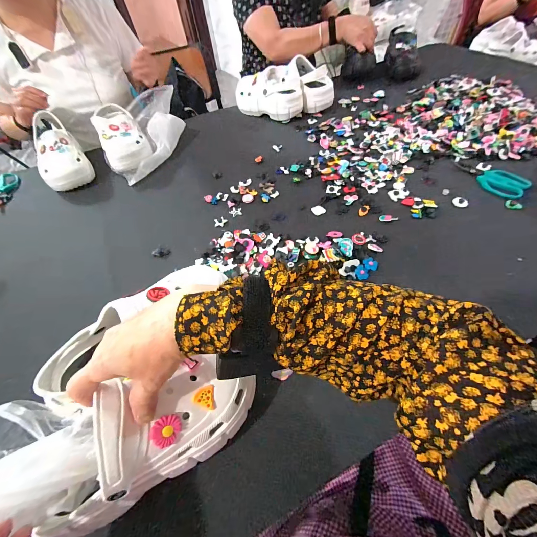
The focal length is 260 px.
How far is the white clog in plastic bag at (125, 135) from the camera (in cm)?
70.6
